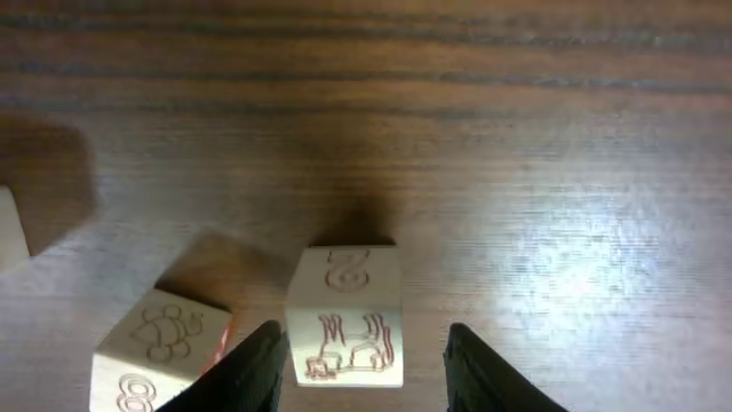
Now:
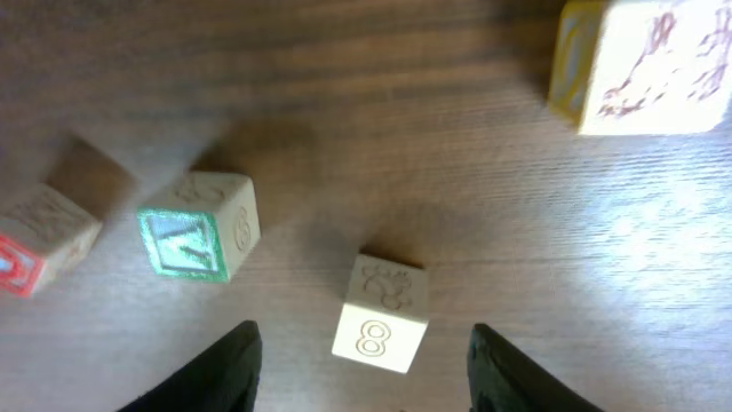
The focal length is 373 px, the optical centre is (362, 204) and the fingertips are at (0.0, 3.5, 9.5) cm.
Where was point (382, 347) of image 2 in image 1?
[149, 406]
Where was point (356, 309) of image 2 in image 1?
[110, 361]
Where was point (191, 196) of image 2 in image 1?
out of view
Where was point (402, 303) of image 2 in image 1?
[174, 355]
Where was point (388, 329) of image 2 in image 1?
[152, 385]
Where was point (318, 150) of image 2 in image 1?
[93, 162]
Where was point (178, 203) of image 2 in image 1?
out of view
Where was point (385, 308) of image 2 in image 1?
[149, 361]
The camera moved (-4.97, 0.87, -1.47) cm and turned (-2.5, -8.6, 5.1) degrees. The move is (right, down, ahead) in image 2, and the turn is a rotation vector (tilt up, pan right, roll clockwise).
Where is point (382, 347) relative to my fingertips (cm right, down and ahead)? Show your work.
Match in image 1: (149, 406)
Lens distortion: small
Without the rotation = (149, 406) rotated by (2.5, 8.6, -5.1) degrees = (237, 387)
Parallax in x = 237 - 382 = -145 px
Pixels from centre = 237 - 362 = -125 px
Depth = (focal length * move right - pixels from centre * move ahead) / parallax = (373 * (-4.97) - (-125) * (-1.47)) / (-145) = (-1853.81 - 183.75) / (-145) = -2037.56 / (-145) = 14.1 cm
Right of the camera = (x - centre x) * depth / focal length = (382 - 362) * 14.1 / 373 = 0.8 cm
Down from the camera = (y - centre y) * depth / focal length = (347 - 204) * 14.1 / 373 = 5.4 cm
Offset = (right, down, depth) - fingertips = (0.8, 5.4, 14.1) - (0.0, 3.5, 9.5) = (0.8, 1.9, 4.6) cm
If I closed now, would that point be between the fingertips? no
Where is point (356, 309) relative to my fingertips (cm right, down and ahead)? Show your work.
Match in image 1: (110, 361)
Lens distortion: small
Without the rotation = (110, 361) rotated by (2.5, 8.6, -5.1) degrees = (200, 348)
Parallax in x = 200 - 356 = -156 px
Pixels from centre = 200 - 362 = -162 px
Depth = (focal length * move right - pixels from centre * move ahead) / parallax = (373 * (-4.97) - (-162) * (-1.47)) / (-156) = (-1853.81 - 238.14) / (-156) = -2091.95 / (-156) = 13.4 cm
Right of the camera = (x - centre x) * depth / focal length = (356 - 362) * 13.4 / 373 = -0.2 cm
Down from the camera = (y - centre y) * depth / focal length = (309 - 204) * 13.4 / 373 = 3.8 cm
Offset = (right, down, depth) - fingertips = (-0.2, 3.8, 13.4) - (0.0, 3.5, 9.5) = (-0.2, 0.3, 3.9) cm
If I closed now, would that point be between the fingertips? no
